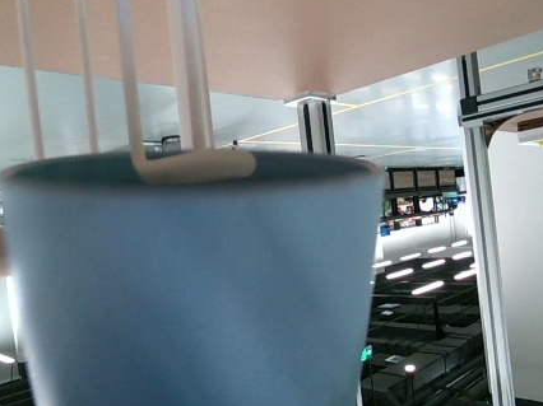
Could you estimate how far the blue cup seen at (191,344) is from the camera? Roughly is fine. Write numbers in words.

Seven centimetres.

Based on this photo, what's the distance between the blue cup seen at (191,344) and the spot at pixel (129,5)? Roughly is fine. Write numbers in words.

Thirty-one centimetres.

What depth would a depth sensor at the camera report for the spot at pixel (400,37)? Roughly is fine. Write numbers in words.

Fifty-two centimetres.

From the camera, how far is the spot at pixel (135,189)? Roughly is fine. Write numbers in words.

Seven centimetres.

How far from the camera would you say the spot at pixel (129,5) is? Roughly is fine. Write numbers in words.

Thirty-three centimetres.

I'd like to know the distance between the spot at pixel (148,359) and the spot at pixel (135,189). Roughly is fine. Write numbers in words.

Three centimetres.

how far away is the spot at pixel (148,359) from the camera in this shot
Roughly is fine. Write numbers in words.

Seven centimetres.

